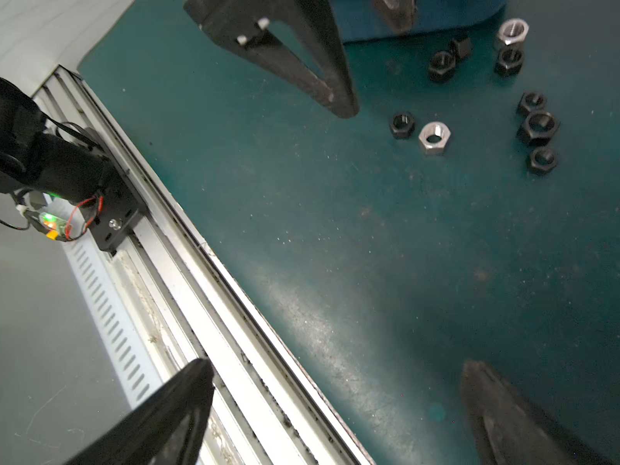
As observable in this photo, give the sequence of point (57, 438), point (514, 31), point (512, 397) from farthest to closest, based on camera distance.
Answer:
point (57, 438) → point (514, 31) → point (512, 397)

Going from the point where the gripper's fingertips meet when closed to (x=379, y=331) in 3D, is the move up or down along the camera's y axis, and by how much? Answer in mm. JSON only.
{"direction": "down", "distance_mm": 25}

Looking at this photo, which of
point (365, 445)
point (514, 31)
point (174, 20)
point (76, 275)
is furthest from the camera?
point (174, 20)

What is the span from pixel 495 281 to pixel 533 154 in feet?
0.33

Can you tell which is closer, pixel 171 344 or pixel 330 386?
pixel 330 386

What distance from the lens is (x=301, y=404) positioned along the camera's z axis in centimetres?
21.3

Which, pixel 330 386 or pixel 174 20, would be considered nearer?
pixel 330 386

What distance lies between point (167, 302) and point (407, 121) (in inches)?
11.72

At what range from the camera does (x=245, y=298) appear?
256 millimetres

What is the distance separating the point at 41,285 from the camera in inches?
14.36

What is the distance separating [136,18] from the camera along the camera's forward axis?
48.2 centimetres

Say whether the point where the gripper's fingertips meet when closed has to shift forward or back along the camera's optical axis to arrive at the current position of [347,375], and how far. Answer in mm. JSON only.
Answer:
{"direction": "forward", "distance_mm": 112}

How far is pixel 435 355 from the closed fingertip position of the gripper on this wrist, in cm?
13.2

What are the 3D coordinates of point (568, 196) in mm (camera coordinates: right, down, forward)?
(200, -26, 183)

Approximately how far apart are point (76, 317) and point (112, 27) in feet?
1.59

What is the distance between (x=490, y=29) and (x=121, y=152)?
473 mm

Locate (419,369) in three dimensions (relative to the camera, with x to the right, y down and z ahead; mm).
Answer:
(83, 95, 190)

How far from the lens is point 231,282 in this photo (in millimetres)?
266

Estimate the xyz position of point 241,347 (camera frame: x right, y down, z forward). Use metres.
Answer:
(-0.060, 0.097, 0.245)

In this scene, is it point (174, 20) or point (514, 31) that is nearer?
point (514, 31)

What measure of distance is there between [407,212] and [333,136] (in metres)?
0.11

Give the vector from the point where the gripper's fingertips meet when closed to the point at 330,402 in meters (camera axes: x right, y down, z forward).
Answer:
(0.009, 0.076, 0.110)

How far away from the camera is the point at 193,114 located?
359 millimetres

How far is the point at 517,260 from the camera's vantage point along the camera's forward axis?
18.5cm

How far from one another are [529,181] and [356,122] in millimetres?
163

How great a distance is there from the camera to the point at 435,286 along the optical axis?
20.1cm

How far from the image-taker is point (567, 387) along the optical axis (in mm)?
157
